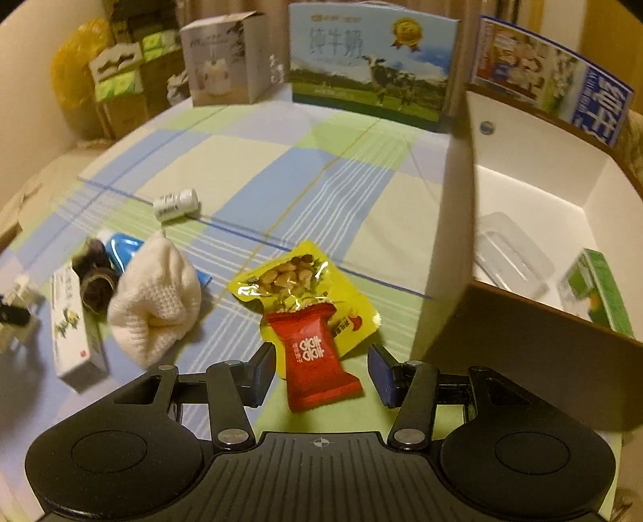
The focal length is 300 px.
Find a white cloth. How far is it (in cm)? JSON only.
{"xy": [155, 305], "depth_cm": 17.8}
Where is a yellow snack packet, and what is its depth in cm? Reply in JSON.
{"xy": [302, 278], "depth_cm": 22.8}
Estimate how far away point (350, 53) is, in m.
0.38
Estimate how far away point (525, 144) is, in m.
0.31
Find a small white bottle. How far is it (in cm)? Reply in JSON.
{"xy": [168, 207], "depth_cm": 28.3}
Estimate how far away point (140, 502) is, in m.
0.03
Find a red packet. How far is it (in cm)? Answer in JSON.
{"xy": [316, 378], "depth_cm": 17.8}
